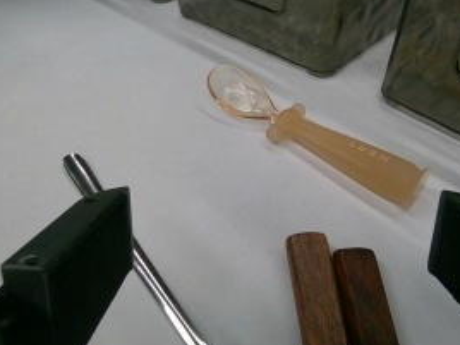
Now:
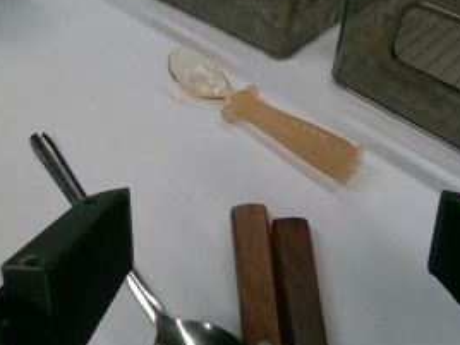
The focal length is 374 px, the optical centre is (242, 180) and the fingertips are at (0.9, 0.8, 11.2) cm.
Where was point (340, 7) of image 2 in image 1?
[386, 22]
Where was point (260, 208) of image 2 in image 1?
[320, 237]
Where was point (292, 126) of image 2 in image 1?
[348, 147]
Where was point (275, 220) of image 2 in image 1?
[337, 251]
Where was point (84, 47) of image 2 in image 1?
[117, 66]
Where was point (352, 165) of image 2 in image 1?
[415, 189]
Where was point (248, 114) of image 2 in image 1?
[295, 134]
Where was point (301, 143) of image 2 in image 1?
[357, 165]
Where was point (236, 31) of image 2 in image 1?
[275, 49]
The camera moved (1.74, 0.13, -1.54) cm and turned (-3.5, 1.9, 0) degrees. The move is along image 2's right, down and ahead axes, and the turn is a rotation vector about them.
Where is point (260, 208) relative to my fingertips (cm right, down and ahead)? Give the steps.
In image 1: (320, 237)
Lens distortion: small
With the camera's turn undone = (320, 237) rotated by (3.5, -1.9, 0) degrees = (307, 214)
Parallax in x = 307 - 260 = 47 px
Pixels from centre = 307 - 242 = 65 px
Depth = (focal length × move right - pixels from centre × move ahead) / parallax = (374 × 1.74 - 65 × (-1.54)) / 47 = (650.76 - (-100.1)) / 47 = 750.86 / 47 = 16.0 cm
Right of the camera = (x - centre x) × depth / focal length = (260 - 242) × 16.0 / 374 = 0.8 cm
Down from the camera = (y - centre y) × depth / focal length = (208 - 180) × 16.0 / 374 = 1.2 cm
From the fingertips = (right, down, depth) - fingertips = (0.8, 1.2, 16.0) - (0.9, 0.8, 11.2) = (-0.1, 0.4, 4.8) cm
If I closed now, would that point be between the fingertips? no
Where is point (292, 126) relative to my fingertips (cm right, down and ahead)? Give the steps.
In image 1: (348, 147)
Lens distortion: small
With the camera's turn undone = (348, 147) rotated by (3.5, -1.9, 0) degrees = (335, 124)
Parallax in x = 335 - 292 = 43 px
Pixels from centre = 335 - 242 = 93 px
Depth = (focal length × move right - pixels from centre × move ahead) / parallax = (374 × 1.74 - 93 × (-1.54)) / 43 = (650.76 - (-143.22)) / 43 = 793.98 / 43 = 18.5 cm
Right of the camera = (x - centre x) × depth / focal length = (292 - 242) × 18.5 / 374 = 2.5 cm
Down from the camera = (y - centre y) × depth / focal length = (126 - 180) × 18.5 / 374 = -2.7 cm
From the fingertips = (right, down, depth) - fingertips = (2.5, -2.7, 18.5) - (0.9, 0.8, 11.2) = (1.6, -3.5, 7.3) cm
If I closed now, would that point be between the fingertips? no
